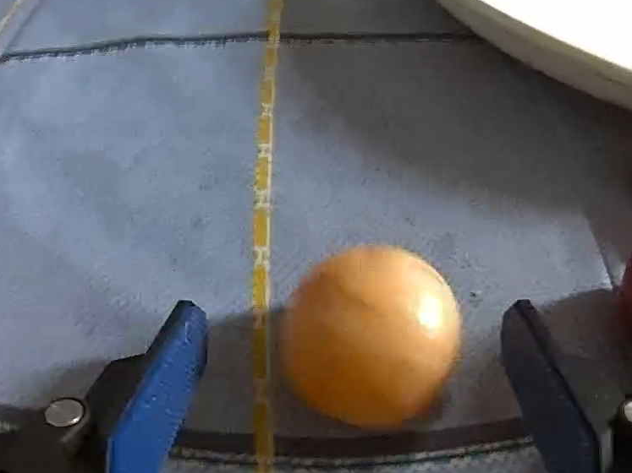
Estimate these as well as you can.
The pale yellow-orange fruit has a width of 0.039 m.
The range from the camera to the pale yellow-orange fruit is 0.103 m.
